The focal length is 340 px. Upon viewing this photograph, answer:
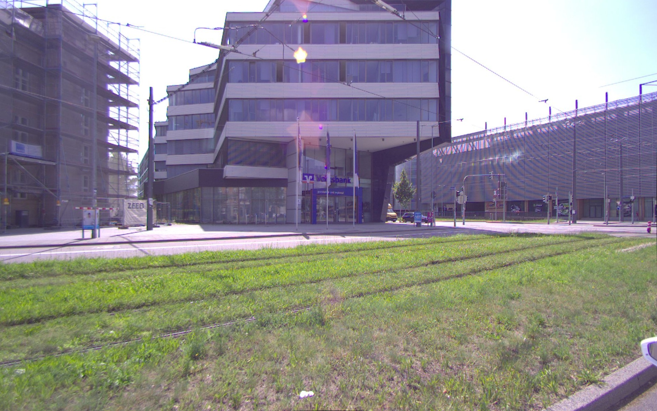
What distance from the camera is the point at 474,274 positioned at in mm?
7026

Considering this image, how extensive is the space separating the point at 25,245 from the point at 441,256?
14.8 meters

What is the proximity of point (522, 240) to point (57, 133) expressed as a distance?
28386mm

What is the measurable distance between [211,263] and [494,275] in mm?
6617

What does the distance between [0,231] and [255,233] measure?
42.6 ft

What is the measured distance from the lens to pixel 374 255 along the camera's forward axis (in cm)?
958

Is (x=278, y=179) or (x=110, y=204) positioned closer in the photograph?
(x=110, y=204)

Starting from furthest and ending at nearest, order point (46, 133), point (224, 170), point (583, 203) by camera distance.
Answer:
point (583, 203) > point (224, 170) > point (46, 133)

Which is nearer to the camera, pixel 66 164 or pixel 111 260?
pixel 111 260

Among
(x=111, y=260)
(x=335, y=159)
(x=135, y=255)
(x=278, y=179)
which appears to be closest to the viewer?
(x=111, y=260)

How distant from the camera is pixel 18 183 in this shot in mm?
21241

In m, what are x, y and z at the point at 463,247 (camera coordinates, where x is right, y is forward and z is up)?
(4.56, 11.64, -1.30)

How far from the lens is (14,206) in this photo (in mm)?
22646

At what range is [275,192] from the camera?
35.8 metres

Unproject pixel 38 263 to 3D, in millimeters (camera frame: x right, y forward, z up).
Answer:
(-6936, 7989, -1274)

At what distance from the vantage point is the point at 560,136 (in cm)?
7585

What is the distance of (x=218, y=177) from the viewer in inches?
1397

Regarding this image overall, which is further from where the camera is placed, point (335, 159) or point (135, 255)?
point (335, 159)

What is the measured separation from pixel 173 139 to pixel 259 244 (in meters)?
45.5

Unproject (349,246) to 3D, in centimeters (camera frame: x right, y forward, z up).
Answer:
(68, 1273, -140)

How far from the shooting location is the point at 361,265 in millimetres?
8107

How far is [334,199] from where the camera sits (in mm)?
40514

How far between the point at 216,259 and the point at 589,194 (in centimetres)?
8479
